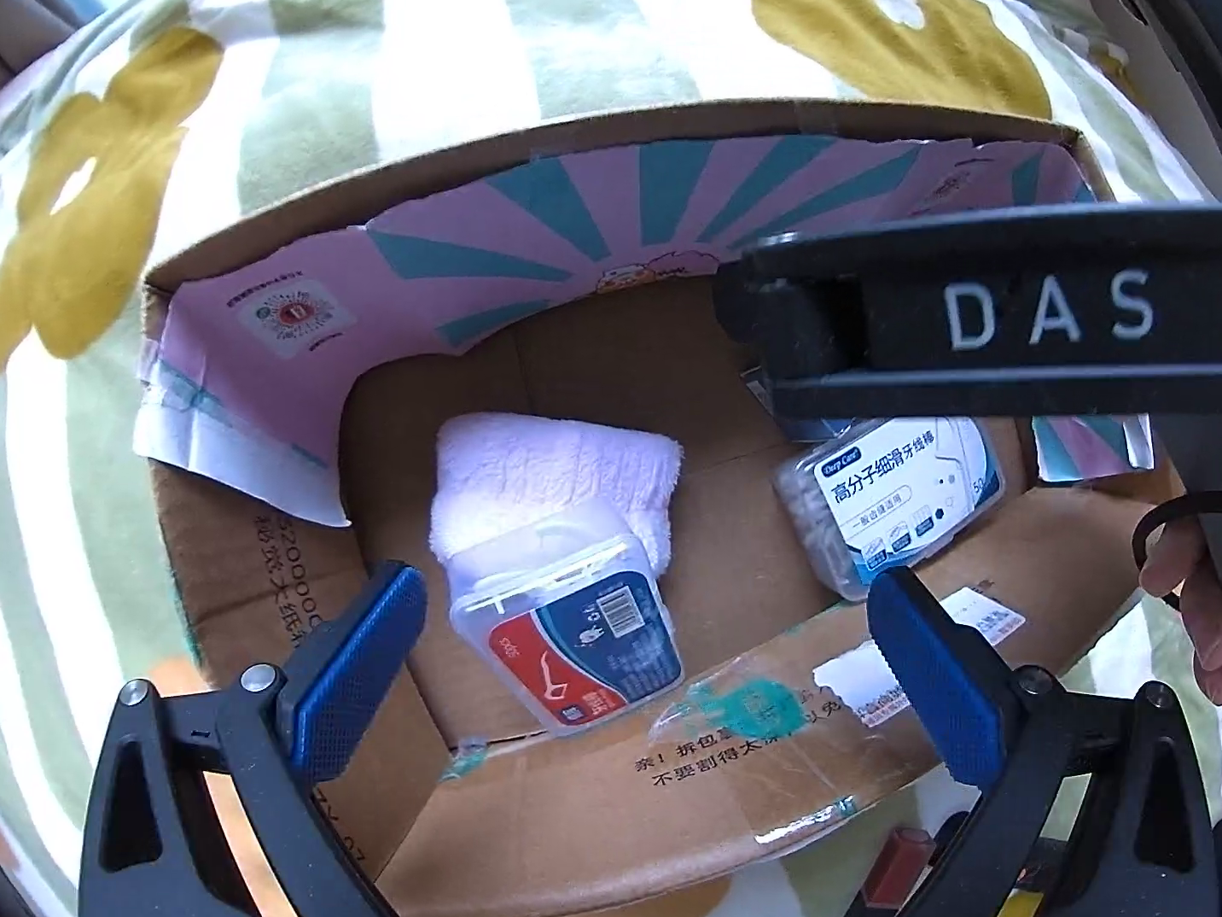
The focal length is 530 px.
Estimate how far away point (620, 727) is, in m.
0.151
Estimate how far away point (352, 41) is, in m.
0.201
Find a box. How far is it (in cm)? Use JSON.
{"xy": [546, 826], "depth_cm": 10.8}
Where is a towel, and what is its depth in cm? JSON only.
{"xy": [509, 471], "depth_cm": 14.7}
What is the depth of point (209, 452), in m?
0.096
